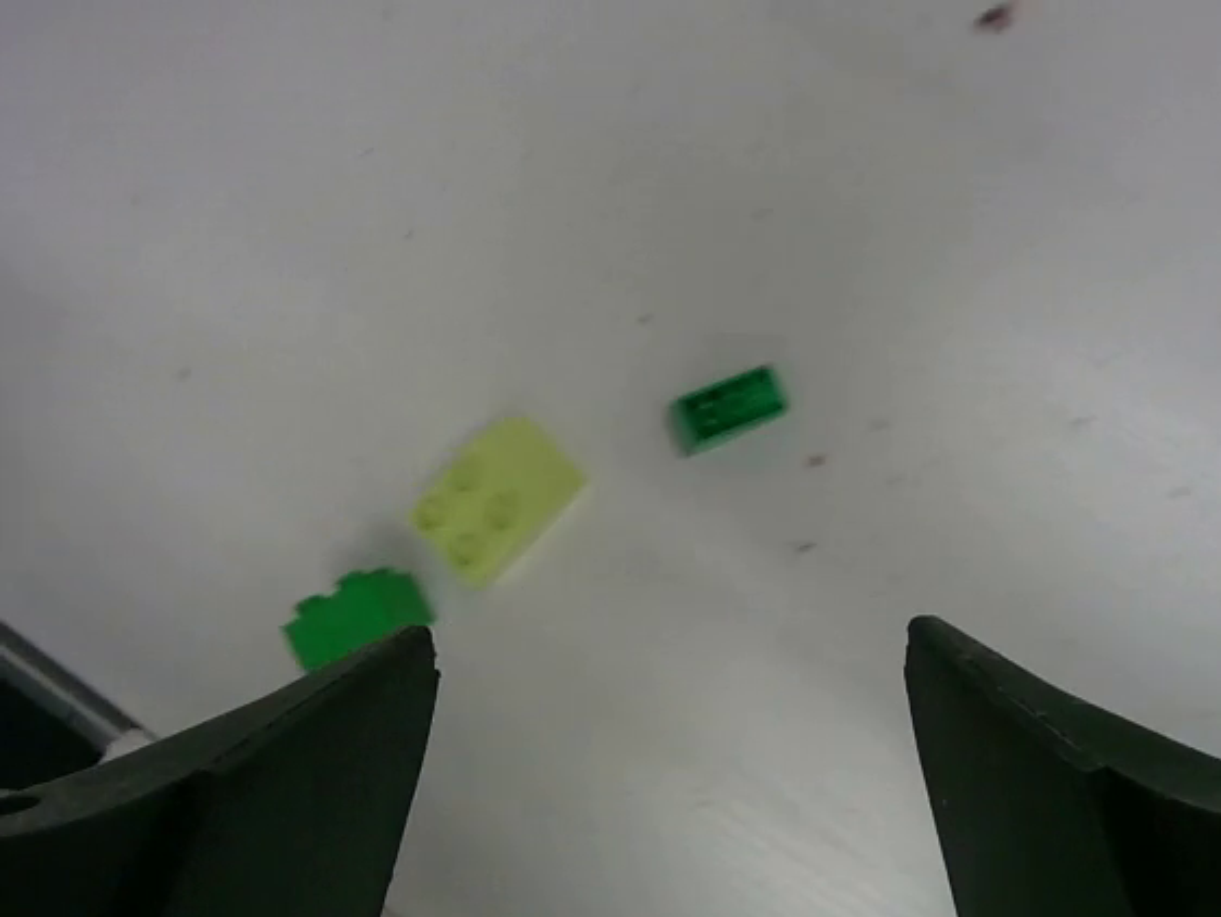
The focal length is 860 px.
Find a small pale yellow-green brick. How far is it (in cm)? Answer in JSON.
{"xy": [509, 483], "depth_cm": 26.0}
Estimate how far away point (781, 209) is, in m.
0.27
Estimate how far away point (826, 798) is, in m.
0.27
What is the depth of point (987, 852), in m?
0.11
